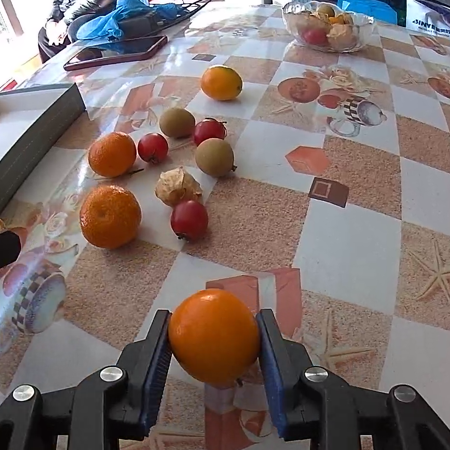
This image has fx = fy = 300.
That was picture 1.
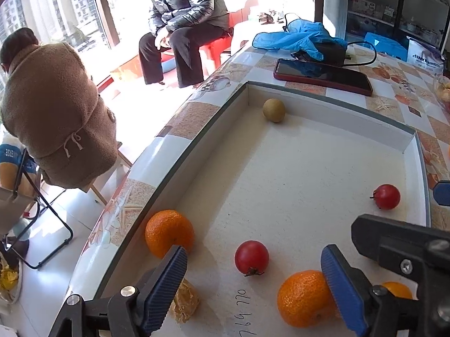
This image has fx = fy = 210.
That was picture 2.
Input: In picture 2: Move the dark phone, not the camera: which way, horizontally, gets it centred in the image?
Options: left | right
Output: left
